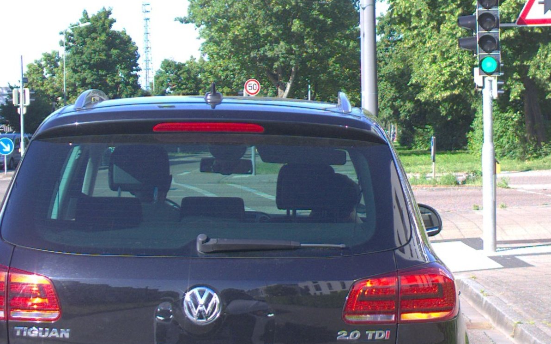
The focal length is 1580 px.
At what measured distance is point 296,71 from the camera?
69721 mm

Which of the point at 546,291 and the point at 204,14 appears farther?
the point at 204,14

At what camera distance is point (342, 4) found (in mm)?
66953

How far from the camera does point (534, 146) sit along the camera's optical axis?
5507 centimetres

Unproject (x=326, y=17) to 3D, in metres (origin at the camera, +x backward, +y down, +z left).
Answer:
(-66.89, -6.51, -2.16)

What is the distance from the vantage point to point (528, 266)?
1753cm

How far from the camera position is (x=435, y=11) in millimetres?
51637

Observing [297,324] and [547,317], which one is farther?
[547,317]

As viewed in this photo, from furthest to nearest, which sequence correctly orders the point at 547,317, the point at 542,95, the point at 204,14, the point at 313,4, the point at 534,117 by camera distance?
1. the point at 204,14
2. the point at 313,4
3. the point at 534,117
4. the point at 542,95
5. the point at 547,317

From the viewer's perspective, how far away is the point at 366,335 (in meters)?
4.79

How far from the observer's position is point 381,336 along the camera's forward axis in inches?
192

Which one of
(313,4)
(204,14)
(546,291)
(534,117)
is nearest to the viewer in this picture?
(546,291)

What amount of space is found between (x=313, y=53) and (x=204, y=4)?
524 centimetres

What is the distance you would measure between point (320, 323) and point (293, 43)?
63280 millimetres

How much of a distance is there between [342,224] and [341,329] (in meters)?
0.35

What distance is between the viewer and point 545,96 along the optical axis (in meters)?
51.6

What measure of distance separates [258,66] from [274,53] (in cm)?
88

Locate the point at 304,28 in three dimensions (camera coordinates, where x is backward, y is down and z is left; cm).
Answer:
(-6790, -612, -122)

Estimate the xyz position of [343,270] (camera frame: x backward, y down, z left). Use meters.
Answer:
(-4.79, 0.30, -0.21)

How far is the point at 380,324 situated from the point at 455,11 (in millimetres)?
45969

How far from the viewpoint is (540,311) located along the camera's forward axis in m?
12.8

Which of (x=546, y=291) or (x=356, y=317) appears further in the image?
(x=546, y=291)

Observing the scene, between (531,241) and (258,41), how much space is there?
50229 mm
